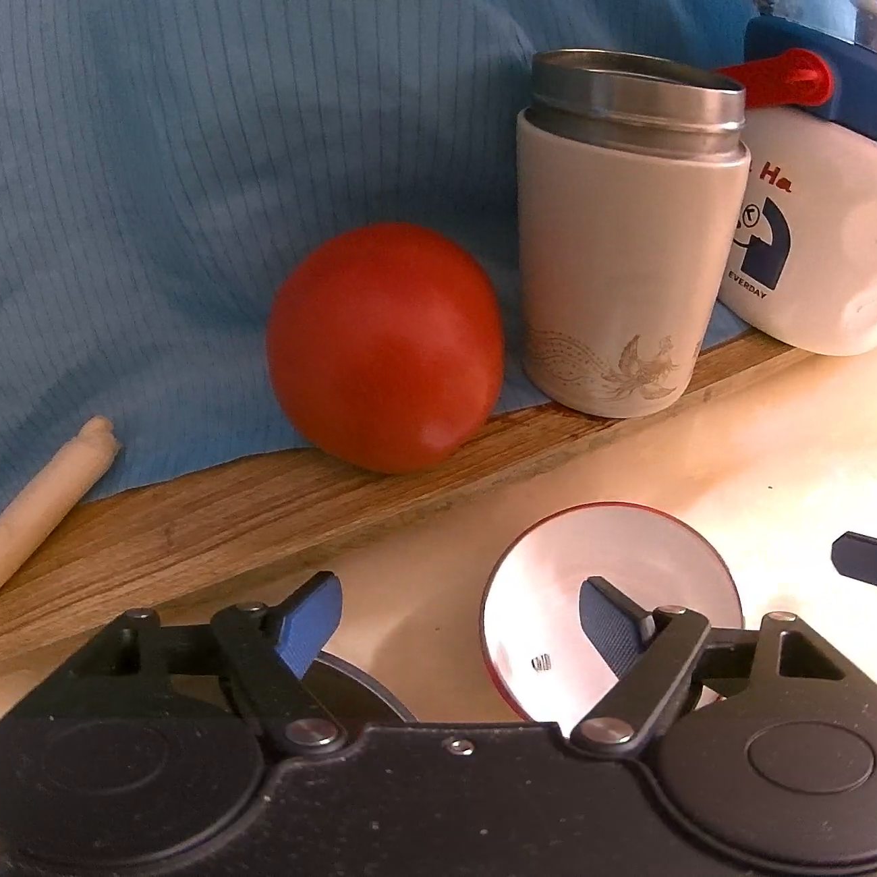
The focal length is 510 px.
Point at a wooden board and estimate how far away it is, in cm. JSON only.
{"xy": [251, 512], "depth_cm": 15.2}
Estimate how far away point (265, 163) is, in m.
0.115
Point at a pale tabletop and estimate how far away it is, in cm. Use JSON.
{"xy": [824, 459], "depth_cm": 22.2}
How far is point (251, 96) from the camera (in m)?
0.095
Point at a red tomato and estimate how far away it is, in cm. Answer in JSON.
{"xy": [382, 351], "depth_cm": 12.3}
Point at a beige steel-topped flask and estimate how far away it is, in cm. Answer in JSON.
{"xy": [623, 269], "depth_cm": 12.2}
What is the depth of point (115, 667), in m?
0.075
